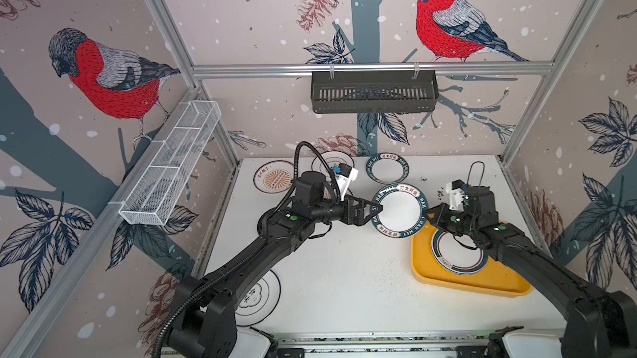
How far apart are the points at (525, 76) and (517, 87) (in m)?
0.046
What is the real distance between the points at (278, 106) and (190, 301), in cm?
82.2
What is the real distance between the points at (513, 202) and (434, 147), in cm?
37.4
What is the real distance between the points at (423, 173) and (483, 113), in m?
0.325
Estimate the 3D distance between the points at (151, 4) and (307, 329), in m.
0.997
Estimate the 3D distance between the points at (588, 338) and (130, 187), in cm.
92.9
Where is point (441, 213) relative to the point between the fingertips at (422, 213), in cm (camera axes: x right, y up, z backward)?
2.5, 1.1, 10.7
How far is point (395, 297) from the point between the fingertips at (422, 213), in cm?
26.9
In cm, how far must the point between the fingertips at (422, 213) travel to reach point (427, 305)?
27.5
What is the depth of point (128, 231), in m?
0.710
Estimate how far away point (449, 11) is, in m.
0.841
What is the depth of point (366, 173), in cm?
116.7
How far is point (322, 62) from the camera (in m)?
0.954
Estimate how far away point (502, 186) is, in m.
1.145
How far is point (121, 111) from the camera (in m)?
0.697
